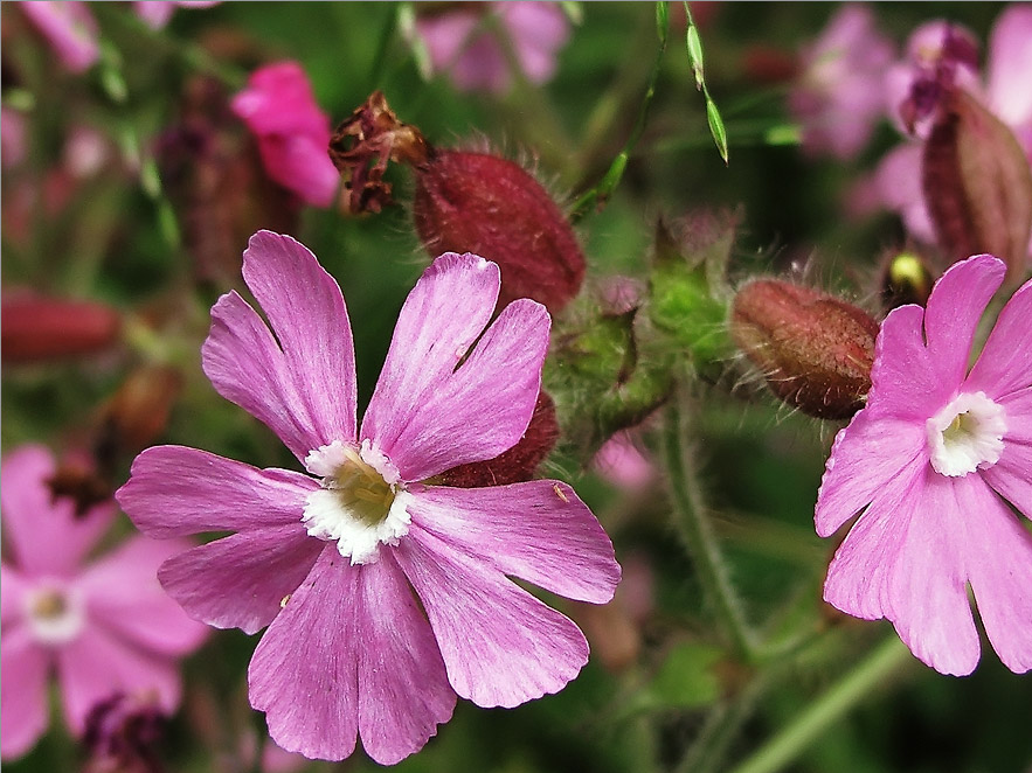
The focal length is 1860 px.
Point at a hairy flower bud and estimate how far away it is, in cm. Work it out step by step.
Pixel: (464, 204)
Edge pixels: (341, 125), (582, 279)
Size in the image = √((582 - 341)² + (279 - 125)²) = 286 px
Physical size ≈ 1.4 cm
Depth = focal length × physical size / size in the image = 1860 × 1.4 / 286 = 9.1 cm
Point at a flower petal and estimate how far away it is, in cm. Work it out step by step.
Pixel: (285, 352)
Edge pixels: (257, 231), (306, 454)
Size in the image = √((306 - 257)² + (454 - 231)²) = 228 px
Physical size ≈ 1.0 cm
Depth = focal length × physical size / size in the image = 1860 × 1.0 / 228 = 8.2 cm
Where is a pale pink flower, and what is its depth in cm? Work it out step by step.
Pixel: (375, 509)
Edge pixels: (298, 243), (429, 736)
Size in the image = √((429 - 298)² + (736 - 243)²) = 510 px
Physical size ≈ 2.3 cm
Depth = focal length × physical size / size in the image = 1860 × 2.3 / 510 = 8.4 cm
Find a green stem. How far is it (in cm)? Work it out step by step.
Pixel: (701, 528)
Edge pixels: (670, 405), (742, 659)
Size in the image = √((742 - 670)² + (659 - 405)²) = 264 px
Physical size ≈ 1.4 cm
Depth = focal length × physical size / size in the image = 1860 × 1.4 / 264 = 9.9 cm
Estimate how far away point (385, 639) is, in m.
0.083
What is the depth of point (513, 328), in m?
0.080
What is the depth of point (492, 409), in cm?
8.0
